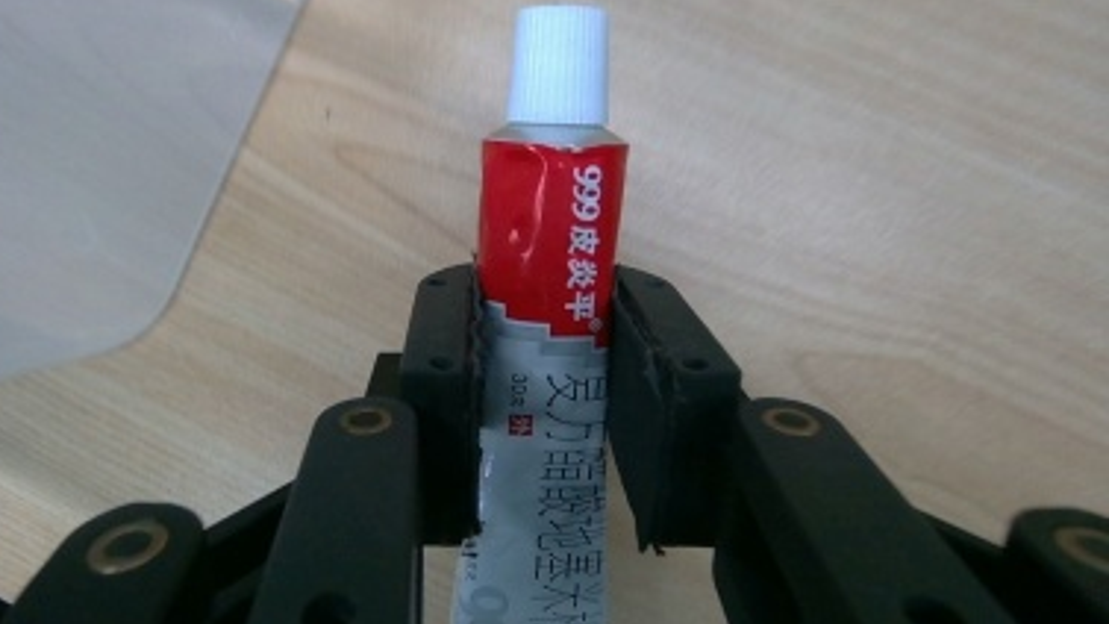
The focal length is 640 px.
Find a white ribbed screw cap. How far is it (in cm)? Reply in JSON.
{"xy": [560, 63], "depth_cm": 9.2}
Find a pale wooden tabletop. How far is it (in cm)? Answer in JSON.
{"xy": [866, 145], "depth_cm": 13.3}
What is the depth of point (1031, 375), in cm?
13.2
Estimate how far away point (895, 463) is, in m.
0.14
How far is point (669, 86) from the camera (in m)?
0.14
